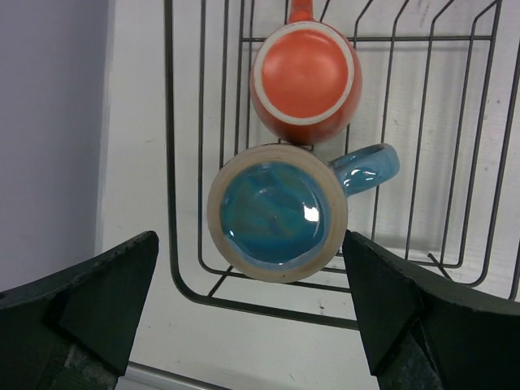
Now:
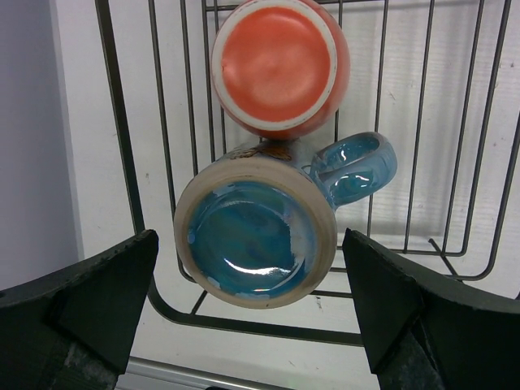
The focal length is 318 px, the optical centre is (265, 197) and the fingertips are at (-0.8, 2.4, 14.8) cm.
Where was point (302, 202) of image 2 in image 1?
[319, 183]
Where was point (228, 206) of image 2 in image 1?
[256, 185]
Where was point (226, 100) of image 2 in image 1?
[262, 98]
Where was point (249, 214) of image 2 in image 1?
[274, 193]
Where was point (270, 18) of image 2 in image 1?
[303, 37]
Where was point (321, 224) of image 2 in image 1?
[334, 203]
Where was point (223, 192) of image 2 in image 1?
[253, 172]
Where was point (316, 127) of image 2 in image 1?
[330, 136]
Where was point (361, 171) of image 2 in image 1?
[369, 164]
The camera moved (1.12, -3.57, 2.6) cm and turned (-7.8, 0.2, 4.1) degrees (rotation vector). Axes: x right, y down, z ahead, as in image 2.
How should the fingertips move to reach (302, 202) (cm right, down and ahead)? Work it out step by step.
Match in image 1: (319, 183)
Lens distortion: small
With the camera's turn undone = (319, 183) rotated by (7.8, -0.2, -4.1) degrees = (316, 135)
Parallax in y = 135 − 202 = -67 px
Pixels from centre = 135 − 197 = -62 px
Depth = (focal length × move down − pixels from centre × move ahead) ÷ parallax = (318 × (-3.57) − (-62) × 2.6) ÷ (-67) = (-1135.26 − (-161.2)) ÷ (-67) = -974.06 ÷ (-67) = 14.5 cm
Right of the camera = (x − centre x) × depth ÷ focal length = (302 − 265) × 14.5 ÷ 318 = 1.7 cm
Down from the camera = (y − centre y) × depth ÷ focal length = (202 − 197) × 14.5 ÷ 318 = 0.2 cm
From the fingertips = (right, down, depth) − fingertips = (1.7, 0.2, 14.5) − (-0.8, 2.4, 14.8) = (2.5, -2.2, -0.3) cm
Would the fingertips close on that exact spot? maybe
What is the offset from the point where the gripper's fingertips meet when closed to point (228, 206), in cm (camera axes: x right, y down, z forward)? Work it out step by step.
Match in image 1: (256, 185)
Lens distortion: small
With the camera's turn undone = (256, 185) rotated by (7.8, -0.2, -4.1) degrees = (252, 142)
Parallax in y = 142 − 206 = -64 px
Pixels from centre = 142 − 197 = -55 px
Depth = (focal length × move down − pixels from centre × move ahead) ÷ parallax = (318 × (-3.57) − (-55) × 2.6) ÷ (-64) = (-1135.26 − (-143)) ÷ (-64) = -992.26 ÷ (-64) = 15.5 cm
Right of the camera = (x − centre x) × depth ÷ focal length = (228 − 265) × 15.5 ÷ 318 = -1.8 cm
Down from the camera = (y − centre y) × depth ÷ focal length = (206 − 197) × 15.5 ÷ 318 = 0.4 cm
From the fingertips = (right, down, depth) − fingertips = (-1.8, 0.4, 15.5) − (-0.8, 2.4, 14.8) = (-1.0, -2.0, 0.7) cm
Would the fingertips close on that exact spot? no
